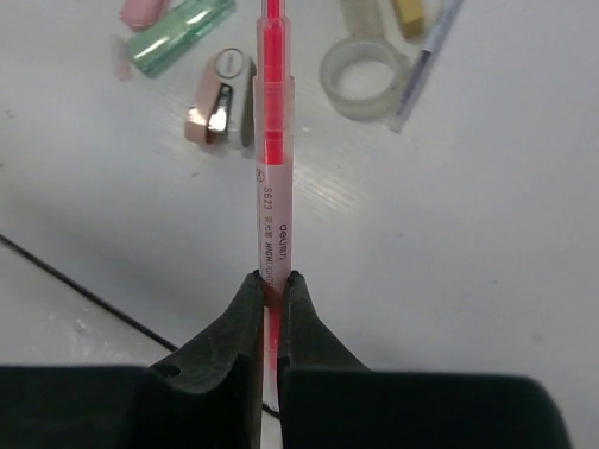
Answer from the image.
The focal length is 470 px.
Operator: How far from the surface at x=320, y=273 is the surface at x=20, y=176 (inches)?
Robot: 9.5
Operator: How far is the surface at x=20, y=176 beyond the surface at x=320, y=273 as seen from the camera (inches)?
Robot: 1.9
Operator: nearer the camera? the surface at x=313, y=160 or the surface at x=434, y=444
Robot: surface at x=434, y=444
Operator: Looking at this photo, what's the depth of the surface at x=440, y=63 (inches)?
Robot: 11.9
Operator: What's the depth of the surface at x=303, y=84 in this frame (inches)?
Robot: 12.5
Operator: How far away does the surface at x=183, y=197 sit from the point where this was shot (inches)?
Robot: 12.7
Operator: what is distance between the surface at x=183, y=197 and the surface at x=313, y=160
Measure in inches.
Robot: 3.7
